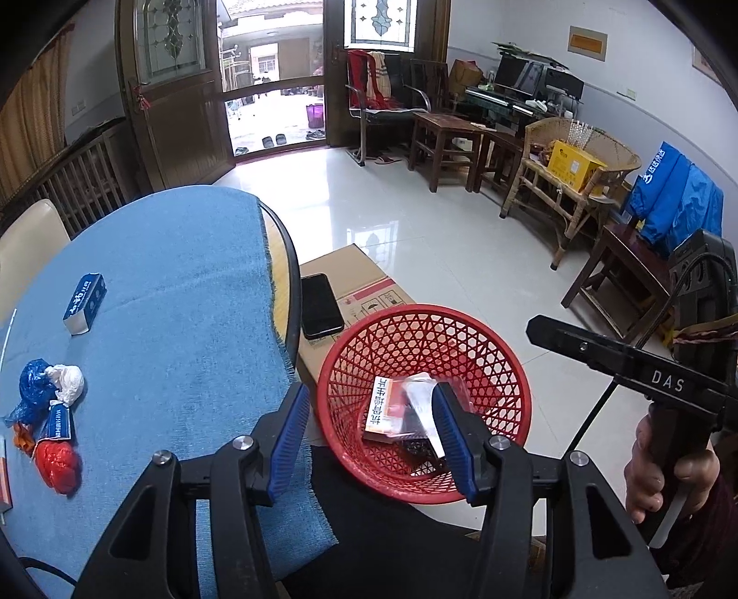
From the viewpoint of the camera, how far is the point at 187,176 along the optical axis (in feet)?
5.185

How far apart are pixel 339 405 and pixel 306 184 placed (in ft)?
6.071

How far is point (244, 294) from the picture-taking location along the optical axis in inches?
11.81

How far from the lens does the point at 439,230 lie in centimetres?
143.7

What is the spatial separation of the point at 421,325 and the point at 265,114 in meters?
2.960

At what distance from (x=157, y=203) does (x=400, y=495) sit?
707 millimetres

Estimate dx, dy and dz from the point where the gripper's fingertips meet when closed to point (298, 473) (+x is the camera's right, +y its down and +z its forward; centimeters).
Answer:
(-5.9, 9.7, 7.7)

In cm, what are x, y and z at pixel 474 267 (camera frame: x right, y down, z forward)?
(49.7, -22.8, 125.0)

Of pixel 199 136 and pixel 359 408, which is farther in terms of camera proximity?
pixel 199 136

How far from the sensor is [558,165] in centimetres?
108.8

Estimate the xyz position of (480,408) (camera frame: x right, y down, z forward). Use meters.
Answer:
(0.158, 0.129, 0.362)

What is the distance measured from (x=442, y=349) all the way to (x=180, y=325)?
0.343m

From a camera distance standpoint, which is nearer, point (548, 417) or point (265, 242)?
point (265, 242)

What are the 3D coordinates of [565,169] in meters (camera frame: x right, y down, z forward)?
(1.018, -0.761, 1.053)

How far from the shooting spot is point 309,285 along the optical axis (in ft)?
1.791

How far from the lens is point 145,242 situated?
0.378 m

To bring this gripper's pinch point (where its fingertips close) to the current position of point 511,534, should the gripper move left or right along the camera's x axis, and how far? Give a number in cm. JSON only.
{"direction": "right", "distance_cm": 3.1}

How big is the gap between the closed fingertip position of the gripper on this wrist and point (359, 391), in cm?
26.8

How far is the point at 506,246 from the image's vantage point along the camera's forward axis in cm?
138.1

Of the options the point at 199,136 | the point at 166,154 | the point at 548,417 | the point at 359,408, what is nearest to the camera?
the point at 359,408

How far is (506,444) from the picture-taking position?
2.82 inches

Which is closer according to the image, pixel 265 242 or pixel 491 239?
pixel 265 242

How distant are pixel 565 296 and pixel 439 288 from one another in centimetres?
62.1

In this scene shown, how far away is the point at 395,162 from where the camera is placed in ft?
6.728

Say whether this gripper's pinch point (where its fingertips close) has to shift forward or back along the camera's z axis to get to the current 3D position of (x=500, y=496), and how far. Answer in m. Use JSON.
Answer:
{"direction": "back", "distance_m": 0.077}

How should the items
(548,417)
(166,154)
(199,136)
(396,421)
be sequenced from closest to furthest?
1. (396,421)
2. (548,417)
3. (166,154)
4. (199,136)

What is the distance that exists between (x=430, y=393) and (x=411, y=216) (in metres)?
1.333
